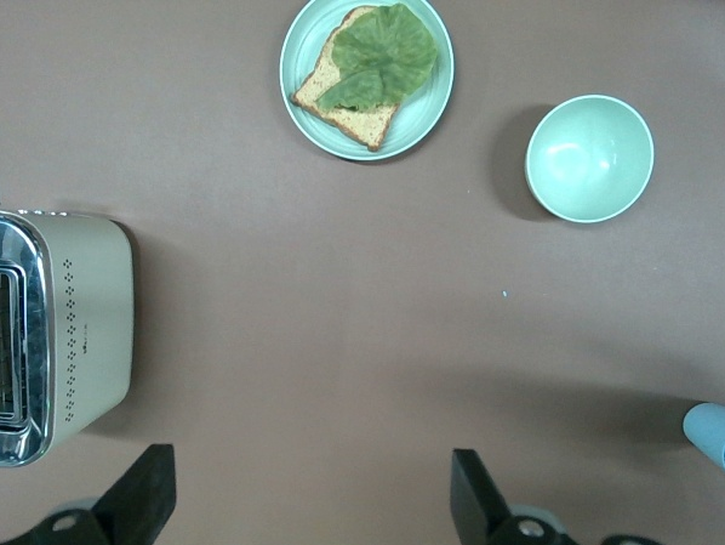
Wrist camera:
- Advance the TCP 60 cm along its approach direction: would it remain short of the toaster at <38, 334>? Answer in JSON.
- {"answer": false}
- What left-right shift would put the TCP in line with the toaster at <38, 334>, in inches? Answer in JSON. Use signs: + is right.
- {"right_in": -10.8}
